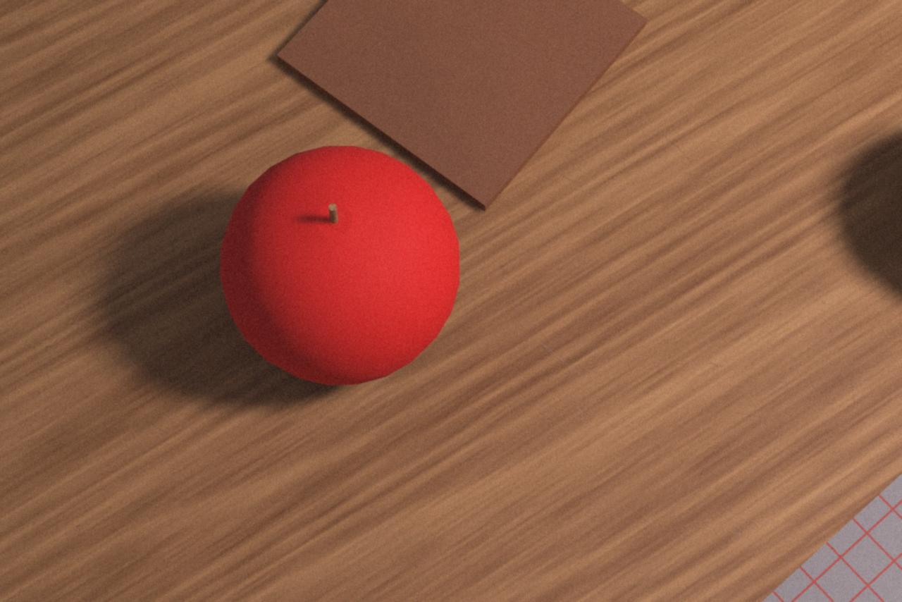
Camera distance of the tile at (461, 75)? Depth: 644 millimetres.
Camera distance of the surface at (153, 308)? Depth: 615 millimetres.
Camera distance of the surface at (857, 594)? Depth: 578 millimetres.
